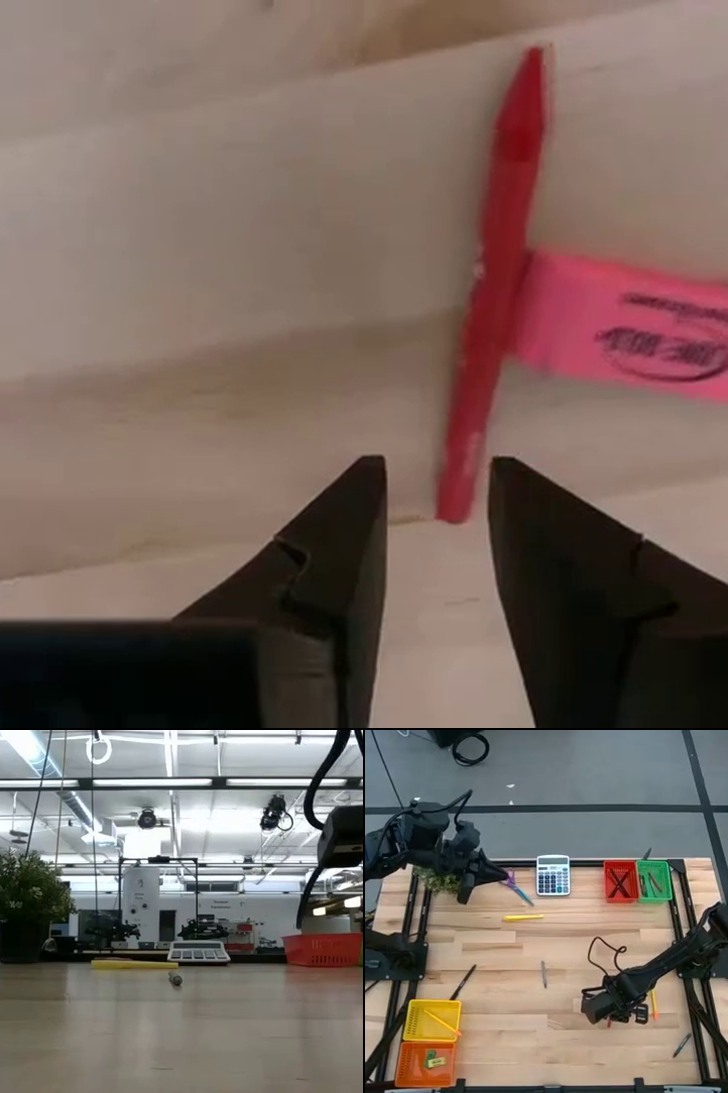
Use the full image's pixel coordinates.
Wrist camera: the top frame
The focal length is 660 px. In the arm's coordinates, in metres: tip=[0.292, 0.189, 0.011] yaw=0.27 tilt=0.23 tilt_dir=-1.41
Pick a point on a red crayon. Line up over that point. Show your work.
Red crayon: pixel (488, 304)
Where the gripper would land: (439, 413)
Offset right in the picture ≈ 0.006 m
Offset up in the picture ≈ 0.023 m
Picture right, in the arm's axes = (cos(yaw), sin(yaw)) = (cos(0.27), sin(0.27)) = (0.964, 0.267)
Picture up, in the arm's axes = (-sin(yaw), cos(yaw)) = (-0.267, 0.964)
Move = offset right × picture right + offset up × picture up = 0.006 × (0.964, 0.267) + 0.023 × (-0.267, 0.964) = (0.000, 0.024) m
Target = tip + move = (0.292, 0.189) + (0.000, 0.024) = (0.292, 0.213) m
Length of the move = √(0.000² + 0.024²) = 0.024 m
Lined up to begin with (within 0.02 m)? 0.024 ≥ 0.02, so no
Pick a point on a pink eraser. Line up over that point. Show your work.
Pink eraser: pixel (662, 338)
Where the gripper would land: (439, 413)
Offset right in the picture ≈ 0.037 m
Offset up in the picture ≈ 0.019 m
Picture right, in the arm's axes = (cos(yaw), sin(yaw)) = (cos(0.27), sin(0.27)) = (0.964, 0.267)
Picture up, in the arm's axes = (-sin(yaw), cos(yaw)) = (-0.267, 0.964)
Move = offset right × picture right + offset up × picture up = 0.037 × (0.964, 0.267) + 0.019 × (-0.267, 0.964) = (0.031, 0.028) m
Target = tip + move = (0.292, 0.189) + (0.031, 0.028) = (0.323, 0.217) m
Length of the move = √(0.031² + 0.028²) = 0.042 m
Lined up to begin with (within 0.02 m)? 0.042 ≥ 0.02, so no
